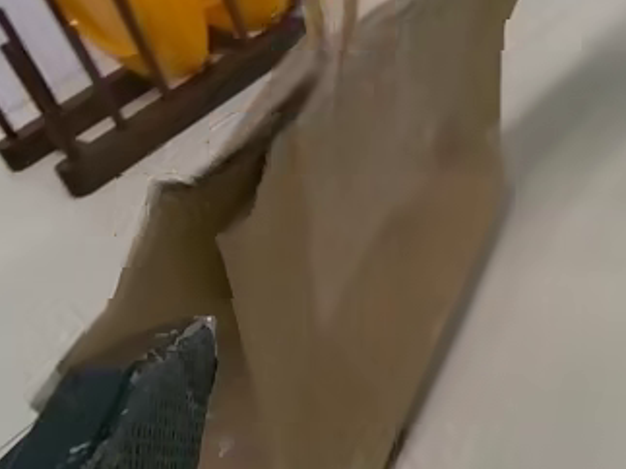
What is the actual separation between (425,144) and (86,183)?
0.958ft

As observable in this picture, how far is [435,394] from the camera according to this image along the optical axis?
24.4cm

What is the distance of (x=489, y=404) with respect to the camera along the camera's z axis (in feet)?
0.764

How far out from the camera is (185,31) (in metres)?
0.479

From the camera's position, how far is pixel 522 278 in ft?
0.897

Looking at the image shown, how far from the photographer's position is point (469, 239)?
0.269m

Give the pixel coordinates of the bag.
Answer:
(355,229)

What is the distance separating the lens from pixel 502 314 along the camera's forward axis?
0.858 ft

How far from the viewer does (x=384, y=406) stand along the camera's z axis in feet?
0.730

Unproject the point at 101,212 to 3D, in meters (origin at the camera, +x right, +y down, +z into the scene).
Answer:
(-0.119, -0.012, 0.451)

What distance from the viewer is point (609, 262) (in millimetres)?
263

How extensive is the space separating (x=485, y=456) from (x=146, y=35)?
14.24 inches

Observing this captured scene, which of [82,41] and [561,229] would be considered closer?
[561,229]

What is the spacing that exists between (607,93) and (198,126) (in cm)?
25.5

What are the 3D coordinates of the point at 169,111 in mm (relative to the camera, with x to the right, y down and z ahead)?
(-88, -76, 494)

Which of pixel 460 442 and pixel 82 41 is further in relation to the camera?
pixel 82 41

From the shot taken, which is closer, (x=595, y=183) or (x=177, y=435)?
(x=177, y=435)

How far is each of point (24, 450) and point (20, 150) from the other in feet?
1.656
